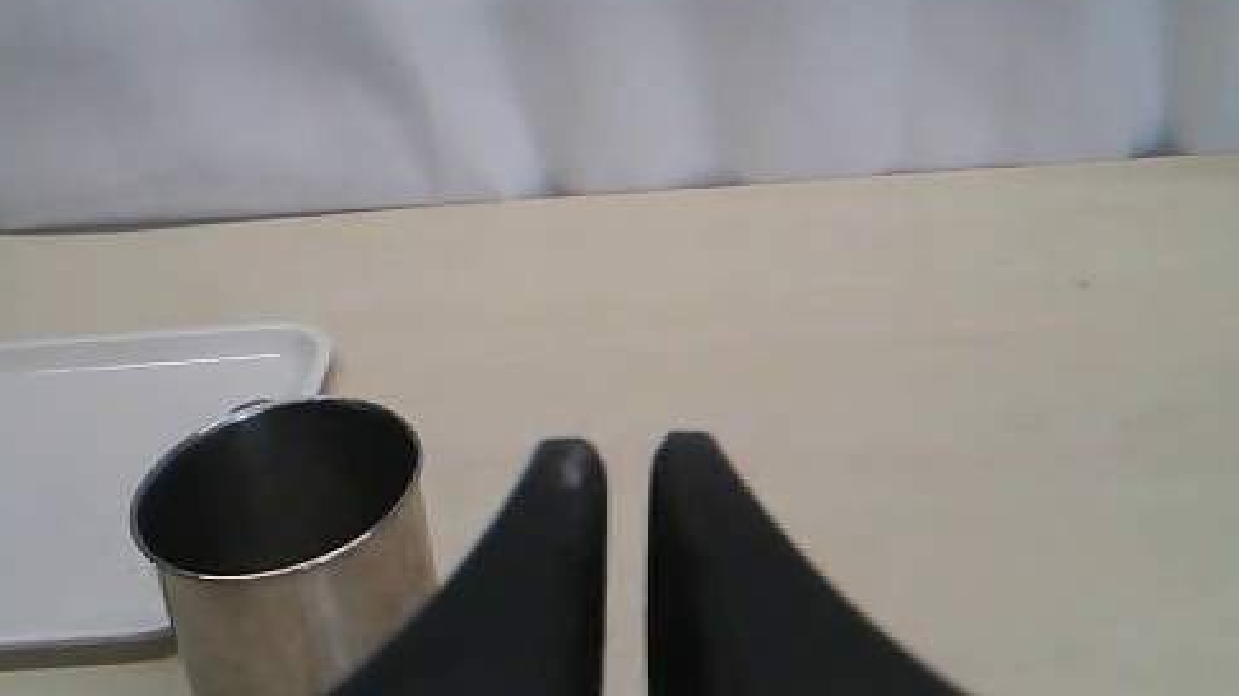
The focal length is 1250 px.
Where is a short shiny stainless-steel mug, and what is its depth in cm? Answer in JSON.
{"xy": [284, 521], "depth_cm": 40.9}
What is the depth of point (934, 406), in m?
0.503
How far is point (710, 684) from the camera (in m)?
0.075
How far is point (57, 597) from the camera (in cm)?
44.5
